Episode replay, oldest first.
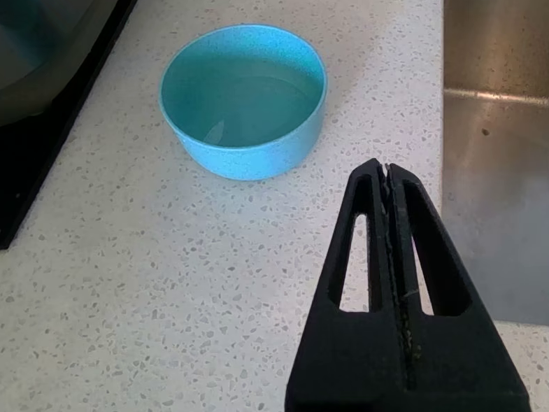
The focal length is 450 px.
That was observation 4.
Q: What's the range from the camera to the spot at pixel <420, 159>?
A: The spot at pixel <420, 159> sits about 30.9 cm away.
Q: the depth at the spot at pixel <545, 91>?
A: It's about 47.6 cm away.
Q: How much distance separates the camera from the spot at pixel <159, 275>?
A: About 29.8 cm.
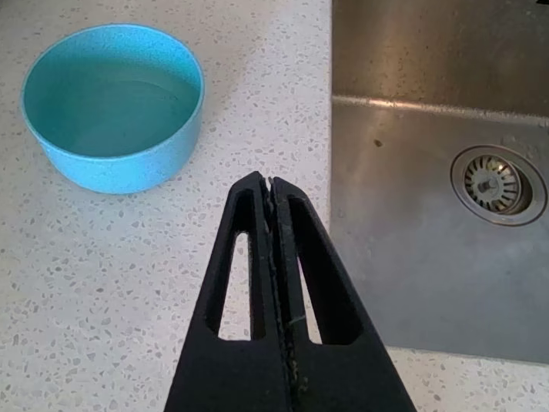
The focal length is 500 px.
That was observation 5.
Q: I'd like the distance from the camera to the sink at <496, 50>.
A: Looks like 50.4 cm.
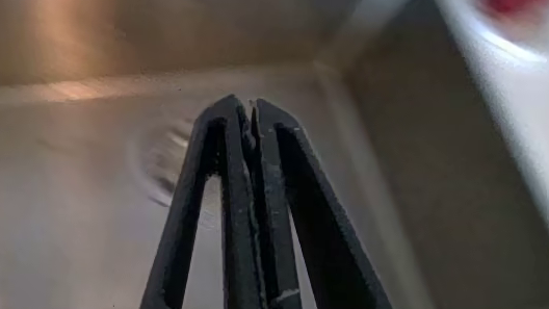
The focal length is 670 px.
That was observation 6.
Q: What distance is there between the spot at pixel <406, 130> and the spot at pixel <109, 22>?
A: approx 28.6 cm
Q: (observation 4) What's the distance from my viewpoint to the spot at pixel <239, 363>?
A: Approximately 26.5 cm.
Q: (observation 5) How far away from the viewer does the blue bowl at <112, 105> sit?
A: Estimated at 33.3 cm.
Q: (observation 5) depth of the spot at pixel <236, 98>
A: It's about 35.3 cm away.
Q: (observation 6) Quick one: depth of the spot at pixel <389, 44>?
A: 64.1 cm or so.
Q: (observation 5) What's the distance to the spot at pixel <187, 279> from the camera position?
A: Looks like 28.5 cm.
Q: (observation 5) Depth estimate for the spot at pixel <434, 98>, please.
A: It's 54.7 cm away.
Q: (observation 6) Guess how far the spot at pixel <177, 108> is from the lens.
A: 60.5 cm or so.
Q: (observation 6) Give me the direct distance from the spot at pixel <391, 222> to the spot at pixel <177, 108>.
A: It comes to 22.1 cm.
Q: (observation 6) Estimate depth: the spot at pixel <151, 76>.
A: I'd say 58.5 cm.
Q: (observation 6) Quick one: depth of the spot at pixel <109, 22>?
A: Approximately 53.2 cm.
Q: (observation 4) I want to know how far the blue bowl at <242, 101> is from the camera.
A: Close to 34.5 cm.
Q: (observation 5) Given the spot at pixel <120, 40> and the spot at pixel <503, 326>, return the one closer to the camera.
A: The spot at pixel <120, 40>, by the look of it.
